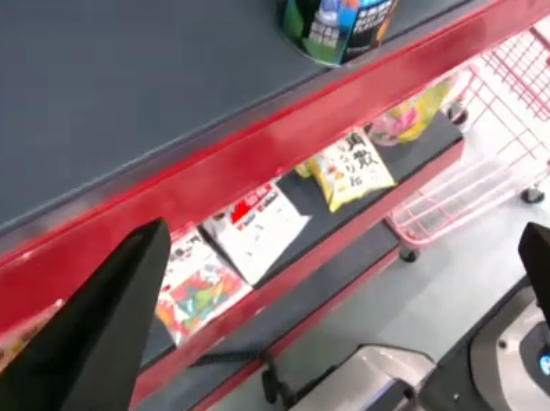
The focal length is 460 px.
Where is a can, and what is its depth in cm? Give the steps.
Location: (337, 28)
Endpoints: (284, 32), (385, 32)
Size in pixels = 385 - 284 = 101 px
Real size ≈ 5.9 cm
Distance from the camera = focal length * real size / size in pixels = 460 * 5.9 / 101 = 26.9 cm
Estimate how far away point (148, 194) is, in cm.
22.0
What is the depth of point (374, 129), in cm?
76.0
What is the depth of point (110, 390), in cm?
8.9
